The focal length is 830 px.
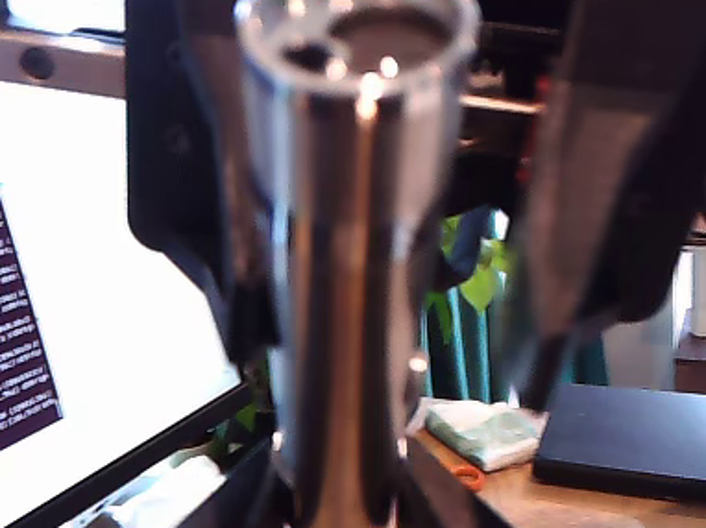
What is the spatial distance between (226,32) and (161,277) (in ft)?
1.420

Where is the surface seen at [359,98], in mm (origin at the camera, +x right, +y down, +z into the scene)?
(0, -13, 66)

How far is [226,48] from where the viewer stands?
0.142 meters

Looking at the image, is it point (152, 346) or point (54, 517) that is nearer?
point (54, 517)

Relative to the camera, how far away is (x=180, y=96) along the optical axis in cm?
15.0

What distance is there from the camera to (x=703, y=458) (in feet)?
2.187

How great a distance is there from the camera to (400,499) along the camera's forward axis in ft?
0.372

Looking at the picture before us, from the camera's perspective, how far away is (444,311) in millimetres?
920

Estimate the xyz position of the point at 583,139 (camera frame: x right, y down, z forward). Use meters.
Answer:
(0.034, -0.019, 0.127)

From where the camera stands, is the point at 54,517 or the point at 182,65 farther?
the point at 54,517

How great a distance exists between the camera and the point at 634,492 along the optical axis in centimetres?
65.9

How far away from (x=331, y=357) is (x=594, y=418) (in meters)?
0.706

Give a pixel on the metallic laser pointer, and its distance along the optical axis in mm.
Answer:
[352, 253], 78 mm

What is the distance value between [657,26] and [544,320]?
0.177 ft

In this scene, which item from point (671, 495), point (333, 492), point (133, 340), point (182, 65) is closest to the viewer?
point (333, 492)

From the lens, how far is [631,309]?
0.156m

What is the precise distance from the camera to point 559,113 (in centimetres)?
13.1

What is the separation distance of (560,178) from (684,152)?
0.031 meters
